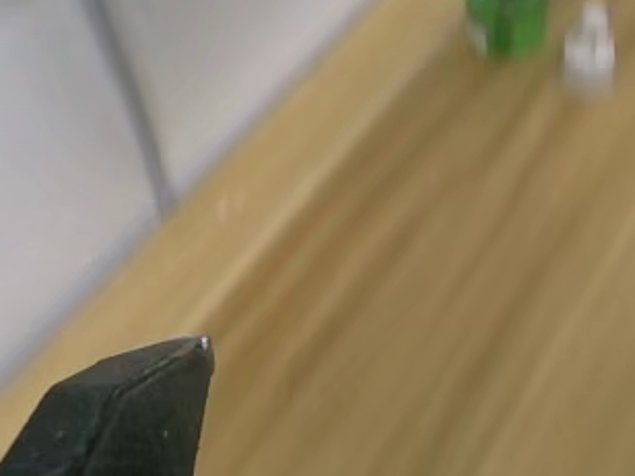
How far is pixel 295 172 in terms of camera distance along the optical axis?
1.436 feet

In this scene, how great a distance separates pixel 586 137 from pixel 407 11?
0.479 ft

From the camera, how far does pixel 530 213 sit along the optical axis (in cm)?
39.6

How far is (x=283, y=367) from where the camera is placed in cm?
36.9

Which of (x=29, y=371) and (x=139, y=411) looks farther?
(x=29, y=371)

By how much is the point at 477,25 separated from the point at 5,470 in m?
0.43

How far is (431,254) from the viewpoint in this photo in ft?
1.29

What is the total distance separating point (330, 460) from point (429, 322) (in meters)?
0.08

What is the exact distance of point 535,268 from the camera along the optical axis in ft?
1.24

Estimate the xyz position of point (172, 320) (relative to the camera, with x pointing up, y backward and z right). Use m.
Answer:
(-0.039, -0.393, -0.067)

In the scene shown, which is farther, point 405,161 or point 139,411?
point 405,161

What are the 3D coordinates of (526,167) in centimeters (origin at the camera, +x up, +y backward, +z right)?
(3.6, -41.3, 10.7)

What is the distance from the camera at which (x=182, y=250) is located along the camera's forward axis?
0.42 metres

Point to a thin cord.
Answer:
(112, 40)

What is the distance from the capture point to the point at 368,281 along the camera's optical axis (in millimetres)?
389

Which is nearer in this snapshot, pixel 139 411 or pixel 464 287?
pixel 139 411

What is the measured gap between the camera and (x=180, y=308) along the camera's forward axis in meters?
0.40

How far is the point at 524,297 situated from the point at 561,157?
0.09m

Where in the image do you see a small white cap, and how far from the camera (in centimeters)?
[588, 46], 43.8 centimeters
